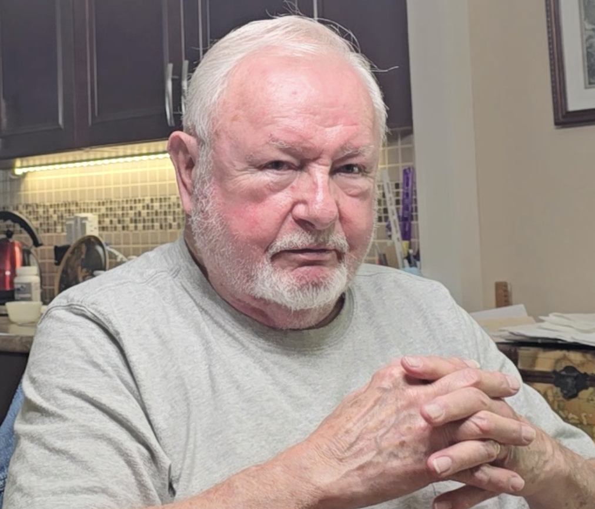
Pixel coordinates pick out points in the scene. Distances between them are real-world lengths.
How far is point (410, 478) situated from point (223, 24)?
1776 millimetres

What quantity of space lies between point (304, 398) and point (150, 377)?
0.20 metres

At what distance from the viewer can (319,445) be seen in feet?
2.65

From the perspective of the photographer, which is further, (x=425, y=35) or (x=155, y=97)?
(x=155, y=97)

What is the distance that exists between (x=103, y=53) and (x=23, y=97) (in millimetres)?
398

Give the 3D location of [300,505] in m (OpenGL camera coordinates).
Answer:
(0.00, -0.26, -0.79)

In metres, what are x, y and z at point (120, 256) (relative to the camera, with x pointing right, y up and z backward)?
(-0.65, -0.01, -2.78)

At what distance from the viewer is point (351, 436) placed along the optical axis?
2.66ft

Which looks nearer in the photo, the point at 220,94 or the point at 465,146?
the point at 220,94

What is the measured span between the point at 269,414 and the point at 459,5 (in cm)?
151

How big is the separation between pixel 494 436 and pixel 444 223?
1216mm

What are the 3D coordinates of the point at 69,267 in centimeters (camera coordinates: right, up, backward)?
(-82, -5, -271)

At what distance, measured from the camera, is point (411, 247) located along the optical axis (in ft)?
7.07

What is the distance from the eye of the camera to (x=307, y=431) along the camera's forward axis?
95cm

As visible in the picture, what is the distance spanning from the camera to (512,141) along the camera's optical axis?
204cm

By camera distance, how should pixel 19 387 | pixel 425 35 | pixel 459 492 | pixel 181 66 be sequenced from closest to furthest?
pixel 459 492 < pixel 19 387 < pixel 425 35 < pixel 181 66

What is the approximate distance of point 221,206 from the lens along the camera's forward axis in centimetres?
100

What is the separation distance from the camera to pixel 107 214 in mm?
2895

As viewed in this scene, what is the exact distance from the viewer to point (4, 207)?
317cm

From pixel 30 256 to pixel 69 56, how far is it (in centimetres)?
83

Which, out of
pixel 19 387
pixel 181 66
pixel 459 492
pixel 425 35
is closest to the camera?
pixel 459 492

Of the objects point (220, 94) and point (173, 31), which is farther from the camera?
point (173, 31)

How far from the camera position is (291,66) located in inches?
38.9
